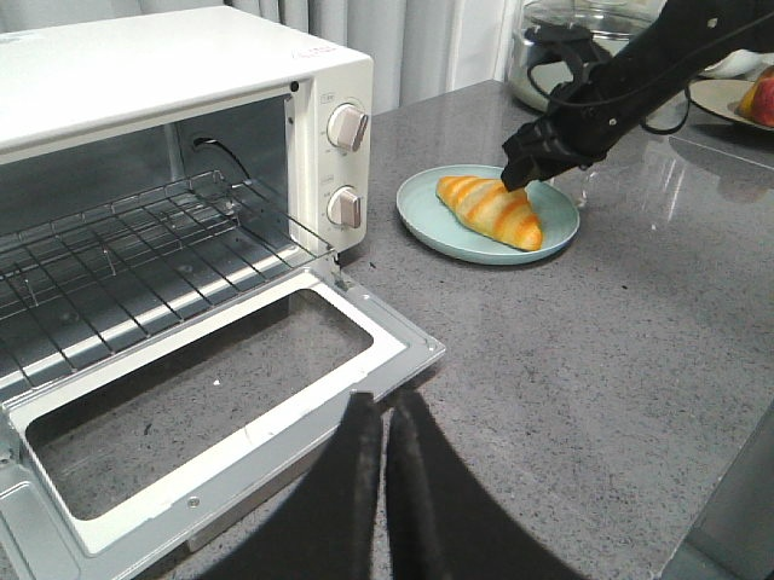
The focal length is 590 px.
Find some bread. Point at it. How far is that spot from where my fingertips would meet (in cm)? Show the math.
Where the fingertips would meet: at (385, 435), depth: about 11.6 cm
Bread: at (496, 212), depth: about 62.3 cm
Forward = object depth - fingertip depth = 62.3 - 11.6 = 50.7 cm
Right of the fingertips: about 11.4 cm
Down from the fingertips: about -8.9 cm
Straight-line distance = sqrt(forward^2 + right^2 + down^2) = sqrt(50.7^2 + 11.4^2 + (-8.9)^2) = 52.7 cm
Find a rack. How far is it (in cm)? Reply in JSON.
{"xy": [79, 272], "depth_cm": 48.5}
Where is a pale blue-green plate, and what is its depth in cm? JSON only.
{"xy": [428, 218], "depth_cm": 66.0}
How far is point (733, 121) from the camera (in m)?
0.902
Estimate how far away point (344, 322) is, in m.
0.513
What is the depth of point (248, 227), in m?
0.552
